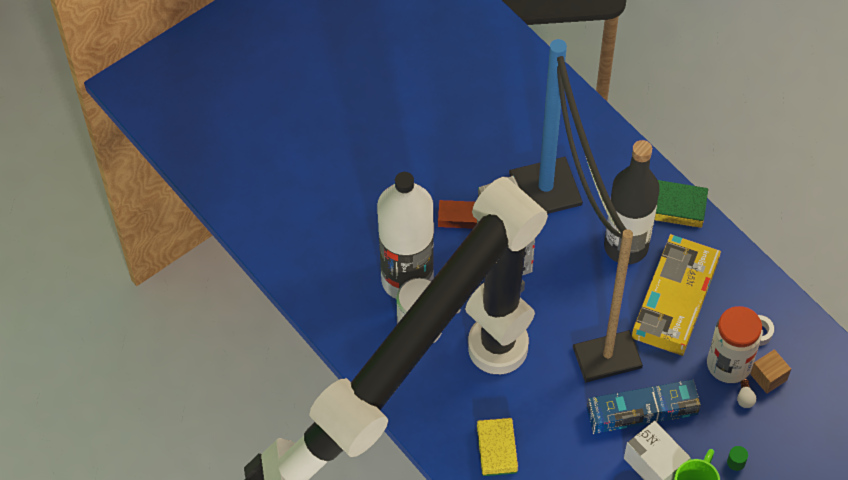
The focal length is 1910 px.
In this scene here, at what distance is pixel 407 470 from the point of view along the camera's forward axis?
3.84 metres

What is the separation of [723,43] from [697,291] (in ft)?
4.43

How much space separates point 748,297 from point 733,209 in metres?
0.98

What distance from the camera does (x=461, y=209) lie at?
10.650ft

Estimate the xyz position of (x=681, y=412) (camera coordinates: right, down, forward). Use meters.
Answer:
(0.412, 0.276, 3.051)

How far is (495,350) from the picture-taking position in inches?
121.30

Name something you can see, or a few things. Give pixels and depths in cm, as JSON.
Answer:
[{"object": "sponge", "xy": [497, 447], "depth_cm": 301.8}, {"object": "cylinder", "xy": [737, 458], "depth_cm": 299.9}]

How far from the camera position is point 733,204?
414.5 centimetres

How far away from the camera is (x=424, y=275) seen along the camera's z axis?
123.17 inches

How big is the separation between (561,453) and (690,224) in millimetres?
481

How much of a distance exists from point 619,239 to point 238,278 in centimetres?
116.2

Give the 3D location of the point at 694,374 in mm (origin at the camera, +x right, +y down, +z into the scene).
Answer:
(441, 219, 3109)

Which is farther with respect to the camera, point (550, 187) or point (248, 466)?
point (550, 187)

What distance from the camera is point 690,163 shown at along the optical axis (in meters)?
4.20

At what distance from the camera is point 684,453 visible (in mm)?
2971

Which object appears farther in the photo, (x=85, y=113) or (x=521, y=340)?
(x=85, y=113)

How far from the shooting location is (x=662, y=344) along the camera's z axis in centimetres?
312.0

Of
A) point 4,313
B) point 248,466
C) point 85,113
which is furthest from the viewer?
point 4,313
